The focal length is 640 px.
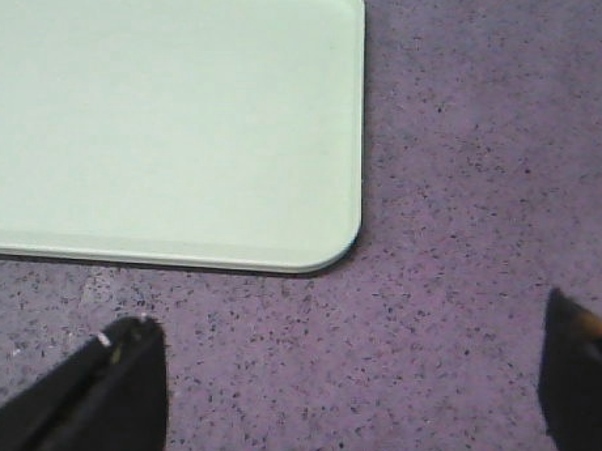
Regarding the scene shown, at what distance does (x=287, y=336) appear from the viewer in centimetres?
30.7

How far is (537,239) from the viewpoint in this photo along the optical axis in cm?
34.5

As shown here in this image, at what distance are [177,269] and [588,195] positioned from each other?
23.4 centimetres

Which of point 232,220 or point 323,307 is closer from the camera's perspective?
point 323,307

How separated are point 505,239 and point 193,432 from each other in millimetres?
186

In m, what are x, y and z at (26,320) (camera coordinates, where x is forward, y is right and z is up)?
(0.311, -0.126, -0.043)

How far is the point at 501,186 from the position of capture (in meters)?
0.37

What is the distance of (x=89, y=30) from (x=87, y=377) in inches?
15.57

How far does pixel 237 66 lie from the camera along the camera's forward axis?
424 millimetres

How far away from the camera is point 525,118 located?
0.41 metres

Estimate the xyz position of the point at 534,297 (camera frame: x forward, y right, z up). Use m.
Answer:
(0.323, 0.118, -0.036)

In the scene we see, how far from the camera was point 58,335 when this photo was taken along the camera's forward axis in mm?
307

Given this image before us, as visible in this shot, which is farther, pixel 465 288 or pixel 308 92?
pixel 308 92

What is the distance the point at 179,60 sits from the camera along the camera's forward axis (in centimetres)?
42.5

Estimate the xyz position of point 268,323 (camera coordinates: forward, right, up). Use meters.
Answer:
(0.312, -0.015, -0.046)

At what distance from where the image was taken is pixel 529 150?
387 mm

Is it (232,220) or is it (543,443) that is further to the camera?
(232,220)

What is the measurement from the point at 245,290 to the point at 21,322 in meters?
0.10

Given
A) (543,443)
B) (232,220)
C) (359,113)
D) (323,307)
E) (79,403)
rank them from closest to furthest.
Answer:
(79,403) → (543,443) → (323,307) → (232,220) → (359,113)

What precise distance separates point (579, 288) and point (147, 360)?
0.27 m

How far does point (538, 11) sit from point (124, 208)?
1.128ft

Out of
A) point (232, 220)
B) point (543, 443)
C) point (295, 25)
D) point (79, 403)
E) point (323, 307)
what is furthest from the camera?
point (295, 25)

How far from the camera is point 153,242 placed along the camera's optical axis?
1.094 ft
